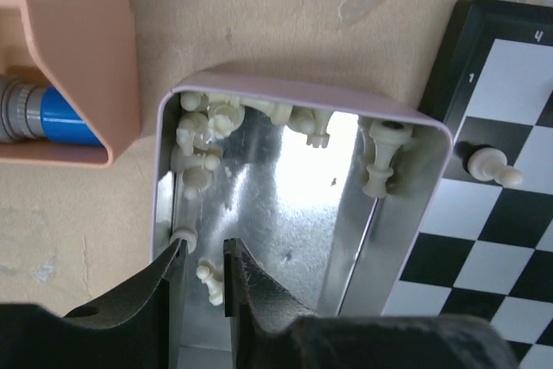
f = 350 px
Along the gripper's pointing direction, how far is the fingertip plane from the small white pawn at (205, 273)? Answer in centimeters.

2 centimeters along the approach axis.

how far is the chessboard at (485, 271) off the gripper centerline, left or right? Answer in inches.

For the chessboard at (485, 271): 6 inches to the right.

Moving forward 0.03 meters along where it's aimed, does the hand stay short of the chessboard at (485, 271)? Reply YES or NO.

NO

